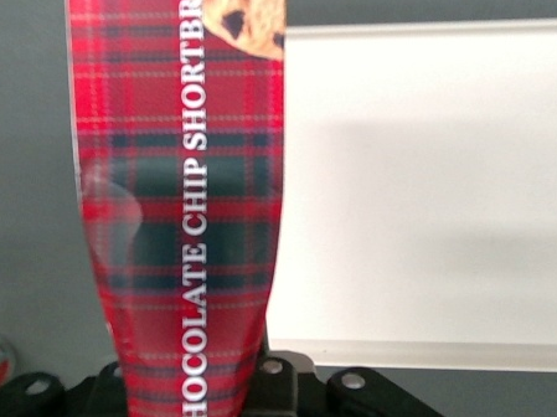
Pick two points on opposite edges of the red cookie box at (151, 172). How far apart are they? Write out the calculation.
Physical span ≈ 3.9 cm
Opposite edges: (78, 174), (281, 171)
Span in pixels = √((281 − 78)² + (174 − 171)²) = 203 px
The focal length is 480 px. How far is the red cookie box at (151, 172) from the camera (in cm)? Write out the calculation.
Depth = focal length × physical span / span in pixels = 480 × 3.9 / 203 = 9.2 cm
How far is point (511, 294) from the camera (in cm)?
38.9
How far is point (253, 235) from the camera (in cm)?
9.5
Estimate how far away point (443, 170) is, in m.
0.379
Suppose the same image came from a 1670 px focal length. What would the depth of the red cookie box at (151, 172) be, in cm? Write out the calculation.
Depth = focal length × physical span / span in pixels = 1670 × 3.9 / 203 = 32.1 cm
